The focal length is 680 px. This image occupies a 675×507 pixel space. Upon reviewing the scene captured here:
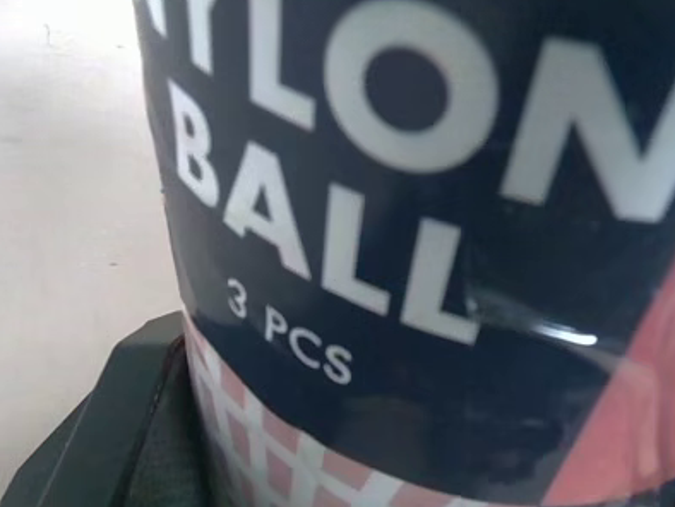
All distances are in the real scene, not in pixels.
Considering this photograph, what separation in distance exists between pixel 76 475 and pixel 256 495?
1.7 centimetres

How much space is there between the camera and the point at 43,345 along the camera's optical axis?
0.114m

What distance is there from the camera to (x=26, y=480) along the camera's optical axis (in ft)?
0.197

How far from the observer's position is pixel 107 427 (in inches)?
2.50

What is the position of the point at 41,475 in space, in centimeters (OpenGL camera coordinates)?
(-2.7, -2.0, -6.0)

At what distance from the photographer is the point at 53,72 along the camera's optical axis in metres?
0.186

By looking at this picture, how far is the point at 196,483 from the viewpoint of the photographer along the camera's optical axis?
2.88 inches

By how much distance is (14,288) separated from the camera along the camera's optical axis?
4.88 inches

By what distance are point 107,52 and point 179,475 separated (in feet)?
0.527

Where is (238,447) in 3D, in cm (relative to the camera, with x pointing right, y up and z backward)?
(-0.9, -1.8, -6.2)

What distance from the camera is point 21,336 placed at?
115 mm

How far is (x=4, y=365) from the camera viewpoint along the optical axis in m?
0.111

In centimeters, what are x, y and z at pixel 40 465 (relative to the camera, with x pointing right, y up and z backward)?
(-2.8, -2.0, -6.1)

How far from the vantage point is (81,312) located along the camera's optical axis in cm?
12.1

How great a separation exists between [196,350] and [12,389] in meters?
0.061
